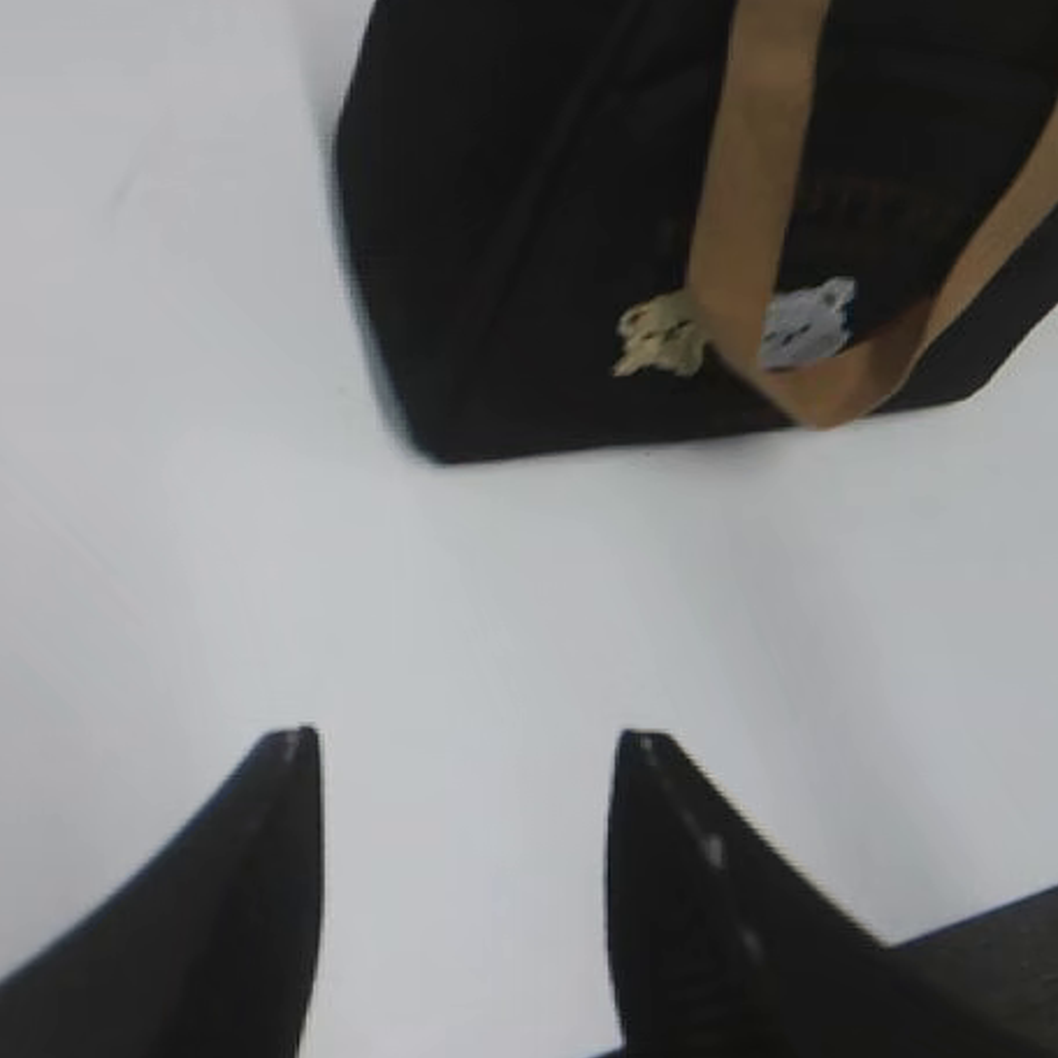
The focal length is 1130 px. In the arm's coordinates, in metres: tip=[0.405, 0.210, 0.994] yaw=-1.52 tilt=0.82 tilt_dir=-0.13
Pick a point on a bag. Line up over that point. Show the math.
Bag: at (493, 244)
Spot straight below the gripper: (316, 955)
Offset right in the picture ≈ 0.026 m
Offset up in the picture ≈ 0.158 m
Picture right, in the arm's axes = (cos(yaw), sin(yaw)) = (cos(-1.52), sin(-1.52)) = (0.051, -0.999)
Picture up, in the arm's axes = (-sin(yaw), cos(yaw)) = (0.999, 0.051)
Move = offset right * picture right + offset up * picture up = 0.026 * (0.051, -0.999) + 0.158 * (0.999, 0.051) = (0.159, -0.018) m
New position = tip + move = (0.405, 0.210) + (0.159, -0.018) = (0.564, 0.192) m
Distance to move = sqrt(0.159^2 + (-0.018)^2) = 0.160 m
Lined up already (within 0.02 m)? 0.160 >= 0.02, so no
